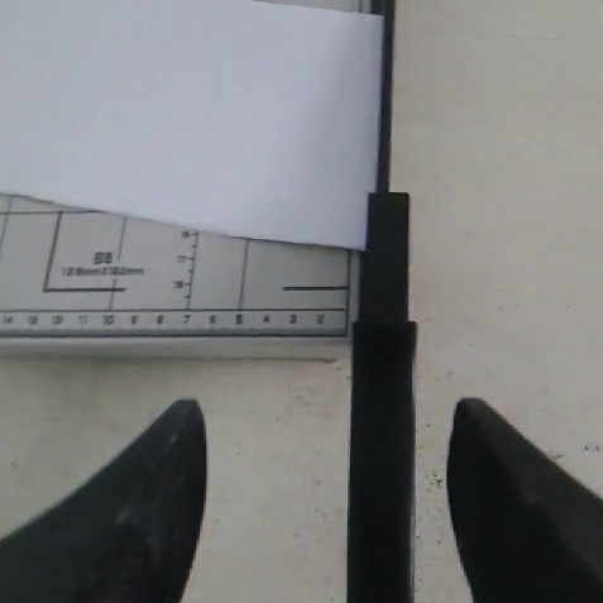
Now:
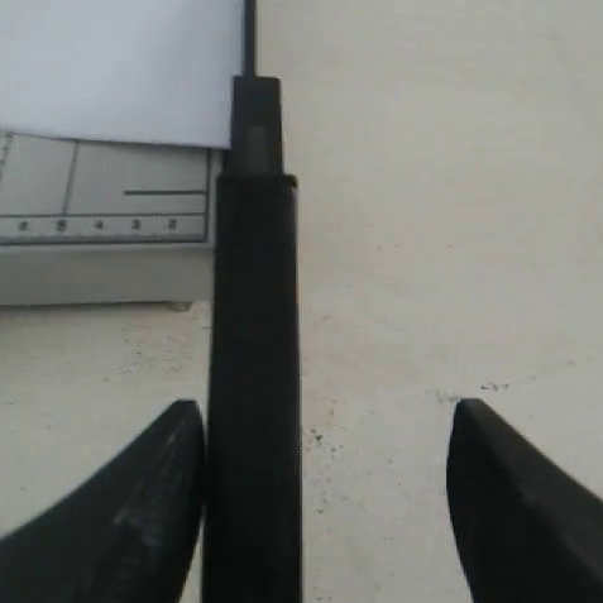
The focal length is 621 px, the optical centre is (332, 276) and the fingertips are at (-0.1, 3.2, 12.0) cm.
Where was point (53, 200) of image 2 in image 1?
[232, 295]
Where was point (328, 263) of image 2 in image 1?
[451, 321]
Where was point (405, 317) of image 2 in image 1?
[519, 377]
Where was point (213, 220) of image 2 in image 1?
[352, 317]
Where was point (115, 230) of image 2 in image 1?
[278, 324]
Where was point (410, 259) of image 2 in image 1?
[527, 320]
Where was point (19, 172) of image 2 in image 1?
[206, 269]
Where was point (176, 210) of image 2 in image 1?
[323, 305]
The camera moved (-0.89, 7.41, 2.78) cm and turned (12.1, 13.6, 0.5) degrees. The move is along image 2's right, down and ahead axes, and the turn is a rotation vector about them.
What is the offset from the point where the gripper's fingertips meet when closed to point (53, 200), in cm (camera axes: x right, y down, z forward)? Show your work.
Match in image 1: (232, 295)
Lens distortion: small
Corrected for the turn = (232, 295) rotated by (-12.1, -13.6, -0.5) degrees = (66, 438)
Parallax in y = 438 - 200 = 238 px
Pixels from centre = 438 - 276 = 162 px
Depth = (focal length * move down - pixels from centre * move ahead) / parallax = (621 * 7.41 - 162 * 2.78) / 238 = (4601.61 - 450.36) / 238 = 4151.25 / 238 = 17.4 cm
Right of the camera = (x - centre x) * depth / focal length = (53 - 332) * 17.4 / 621 = -7.8 cm
Down from the camera = (y - centre y) * depth / focal length = (200 - 276) * 17.4 / 621 = -2.1 cm
Offset = (right, down, depth) - fingertips = (-7.8, -2.1, 17.4) - (-0.1, 3.2, 12.0) = (-7.7, -5.3, 5.4) cm
If I closed now, would that point be between the fingertips? no
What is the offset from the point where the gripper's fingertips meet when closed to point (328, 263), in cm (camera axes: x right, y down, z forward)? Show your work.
Match in image 1: (451, 321)
Lens distortion: small
Corrected for the turn = (451, 321) rotated by (-12.1, -13.6, -0.5) degrees = (304, 455)
Parallax in y = 455 - 263 = 192 px
Pixels from centre = 455 - 276 = 179 px
Depth = (focal length * move down - pixels from centre * move ahead) / parallax = (621 * 7.41 - 179 * 2.78) / 192 = (4601.61 - 497.62) / 192 = 4103.99 / 192 = 21.4 cm
Right of the camera = (x - centre x) * depth / focal length = (328 - 332) * 21.4 / 621 = -0.1 cm
Down from the camera = (y - centre y) * depth / focal length = (263 - 276) * 21.4 / 621 = -0.4 cm
Offset = (right, down, depth) - fingertips = (-0.1, -0.4, 21.4) - (-0.1, 3.2, 12.0) = (0.0, -3.6, 9.4) cm
If I closed now, would that point be between the fingertips? no
